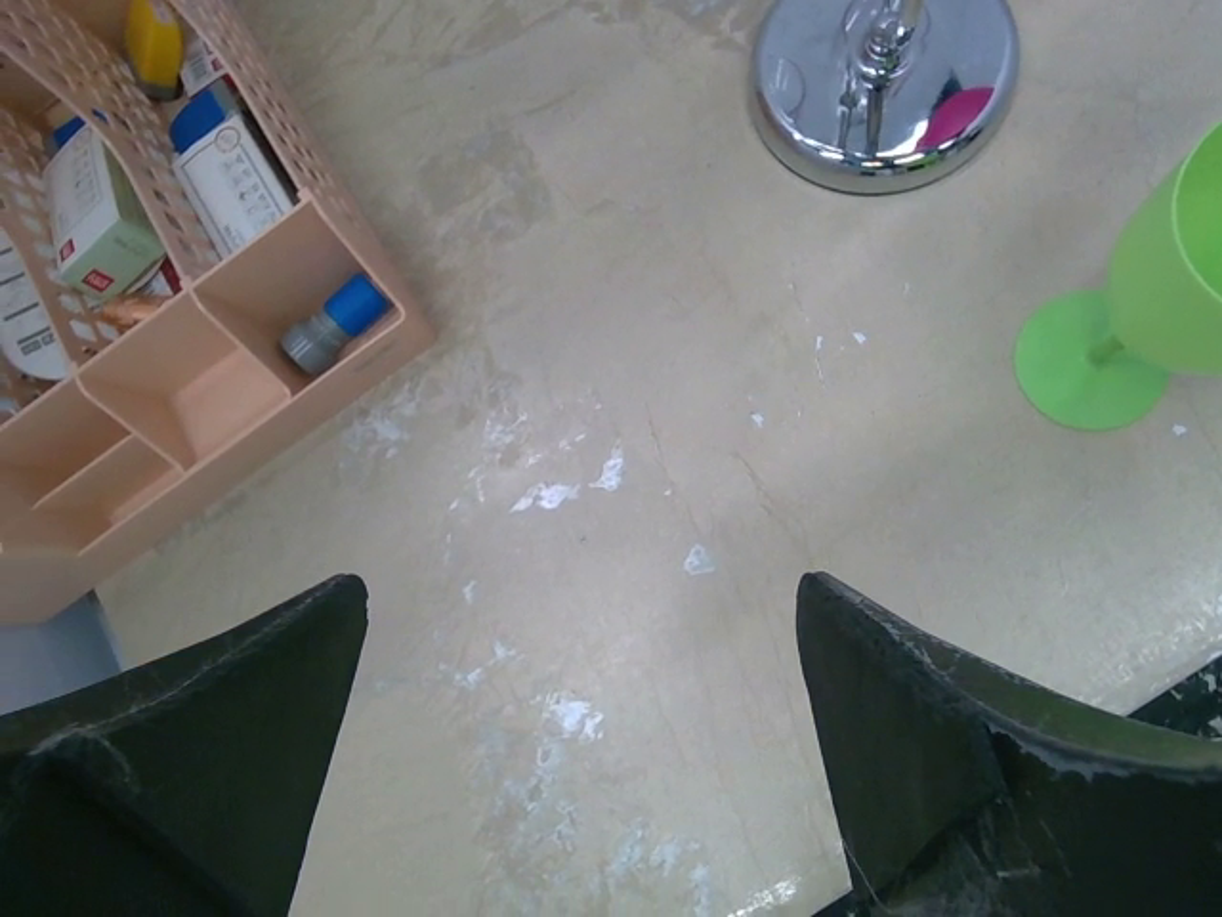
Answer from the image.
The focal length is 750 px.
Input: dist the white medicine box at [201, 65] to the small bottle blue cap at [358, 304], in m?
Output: 0.227
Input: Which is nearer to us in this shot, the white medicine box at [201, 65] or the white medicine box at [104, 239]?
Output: white medicine box at [104, 239]
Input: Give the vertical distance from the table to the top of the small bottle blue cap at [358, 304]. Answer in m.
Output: 0.030
